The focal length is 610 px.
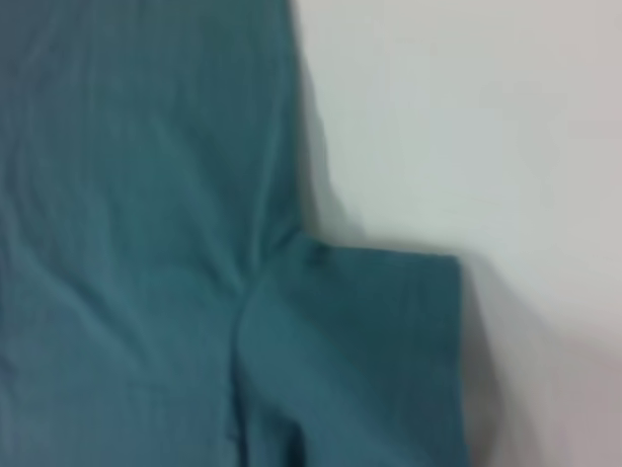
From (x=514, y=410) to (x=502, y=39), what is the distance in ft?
0.518

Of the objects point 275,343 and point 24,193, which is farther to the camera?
point 24,193

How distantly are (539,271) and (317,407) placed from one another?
11.2 centimetres

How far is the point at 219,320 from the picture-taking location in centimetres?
31.9

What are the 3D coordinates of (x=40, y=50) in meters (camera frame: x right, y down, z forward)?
(-0.208, -0.141, 0.479)

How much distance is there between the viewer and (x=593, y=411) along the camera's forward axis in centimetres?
22.2

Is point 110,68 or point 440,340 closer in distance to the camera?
point 440,340

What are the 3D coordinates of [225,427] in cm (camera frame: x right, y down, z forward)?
(-4.2, 9.6, 30.3)

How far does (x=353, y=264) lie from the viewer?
288 mm

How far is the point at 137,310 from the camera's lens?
356 millimetres

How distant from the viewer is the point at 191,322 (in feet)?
1.082

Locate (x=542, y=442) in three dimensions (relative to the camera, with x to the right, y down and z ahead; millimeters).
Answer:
(86, 78, 229)

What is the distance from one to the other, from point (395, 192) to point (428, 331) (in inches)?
2.60

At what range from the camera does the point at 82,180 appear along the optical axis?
0.413 metres

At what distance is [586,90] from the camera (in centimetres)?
24.8

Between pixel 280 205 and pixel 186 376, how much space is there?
10.2 cm

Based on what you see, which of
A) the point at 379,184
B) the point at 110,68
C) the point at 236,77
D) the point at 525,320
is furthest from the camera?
the point at 110,68

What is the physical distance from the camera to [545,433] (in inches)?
9.03

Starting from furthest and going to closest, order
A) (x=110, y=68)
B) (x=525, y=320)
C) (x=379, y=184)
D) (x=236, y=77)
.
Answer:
(x=110, y=68) → (x=236, y=77) → (x=379, y=184) → (x=525, y=320)

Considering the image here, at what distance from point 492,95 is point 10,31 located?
41.8cm

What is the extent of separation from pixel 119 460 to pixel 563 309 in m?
0.244

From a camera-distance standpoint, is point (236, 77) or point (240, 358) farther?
point (236, 77)

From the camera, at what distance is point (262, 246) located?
0.318m
